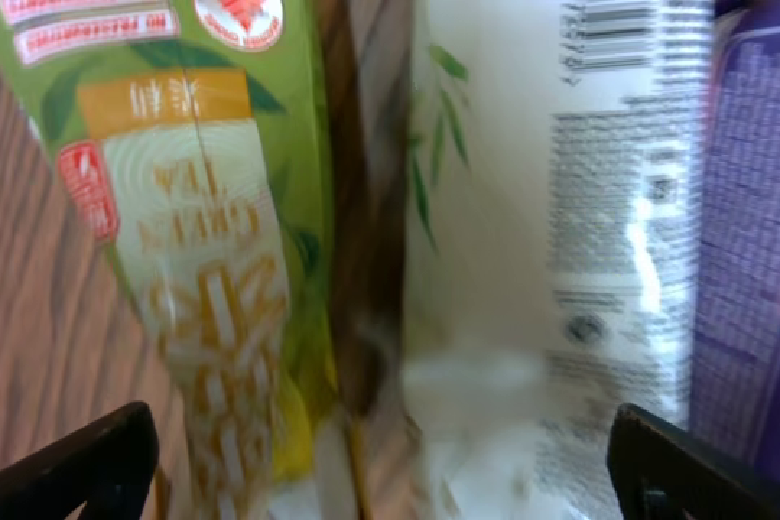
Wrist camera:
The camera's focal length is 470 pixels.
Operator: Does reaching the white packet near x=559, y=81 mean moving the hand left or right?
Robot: Right
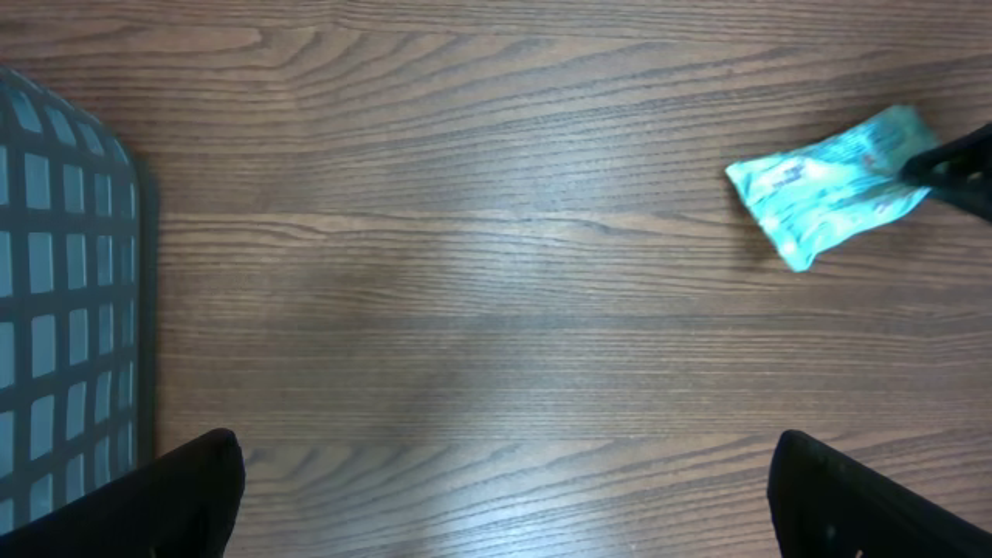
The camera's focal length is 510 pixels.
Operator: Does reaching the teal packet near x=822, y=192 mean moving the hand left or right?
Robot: Right
